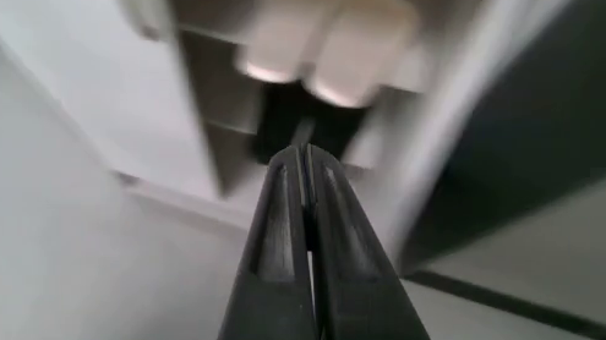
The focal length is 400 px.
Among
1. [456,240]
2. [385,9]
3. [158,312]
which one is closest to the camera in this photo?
[385,9]

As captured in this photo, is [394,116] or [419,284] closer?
[394,116]

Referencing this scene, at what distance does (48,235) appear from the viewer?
1032mm

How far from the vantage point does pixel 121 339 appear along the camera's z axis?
97.0cm

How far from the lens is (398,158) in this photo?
516 mm

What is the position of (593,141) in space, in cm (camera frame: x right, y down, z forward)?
(29.2, -2.9, 42.6)

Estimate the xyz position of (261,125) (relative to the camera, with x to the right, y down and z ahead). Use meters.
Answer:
(-0.076, -0.080, 0.716)

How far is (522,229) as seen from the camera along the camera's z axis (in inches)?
23.34

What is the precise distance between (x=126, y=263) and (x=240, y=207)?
37.2 centimetres

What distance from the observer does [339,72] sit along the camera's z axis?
48.1 cm

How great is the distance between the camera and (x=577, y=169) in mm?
447

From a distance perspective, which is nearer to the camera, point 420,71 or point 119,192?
point 420,71

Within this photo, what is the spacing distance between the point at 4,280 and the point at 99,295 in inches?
10.24

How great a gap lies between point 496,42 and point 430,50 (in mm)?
228

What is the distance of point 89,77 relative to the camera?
1.746 ft

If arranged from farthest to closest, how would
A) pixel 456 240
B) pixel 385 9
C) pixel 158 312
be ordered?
1. pixel 158 312
2. pixel 456 240
3. pixel 385 9

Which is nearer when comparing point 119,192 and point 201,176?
point 201,176

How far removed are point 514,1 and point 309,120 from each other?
1.553 ft

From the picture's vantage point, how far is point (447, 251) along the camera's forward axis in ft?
2.44

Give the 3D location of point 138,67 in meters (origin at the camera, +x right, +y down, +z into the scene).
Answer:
(-0.201, -0.125, 0.480)

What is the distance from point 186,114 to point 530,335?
1.03m

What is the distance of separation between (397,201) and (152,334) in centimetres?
76.4

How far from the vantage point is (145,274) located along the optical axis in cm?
102.1
